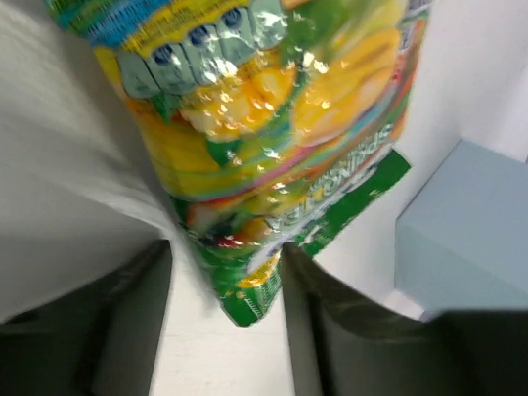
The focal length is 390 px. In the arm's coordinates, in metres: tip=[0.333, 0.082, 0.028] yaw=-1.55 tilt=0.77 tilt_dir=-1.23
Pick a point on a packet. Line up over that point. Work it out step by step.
Packet: pixel (262, 79)
Spot straight below the gripper: (223, 249)
Error right in the picture ≈ -0.001 m
Error up in the picture ≈ 0.072 m
Picture right, in the arm's axes = (cos(yaw), sin(yaw)) = (cos(-1.55), sin(-1.55)) = (0.021, -1.000)
Picture up, in the arm's axes = (-sin(yaw), cos(yaw)) = (1.000, 0.021)
Move = error right · picture right + error up · picture up = -0.001 · (0.021, -1.000) + 0.072 · (1.000, 0.021) = (0.072, 0.003) m
New position = tip + move = (0.333, 0.082) + (0.072, 0.003) = (0.405, 0.085) m
Distance to move = √(0.072² + 0.003²) = 0.072 m
Lined up to begin with (within 0.02 m)? 0.072 ≥ 0.02, so no
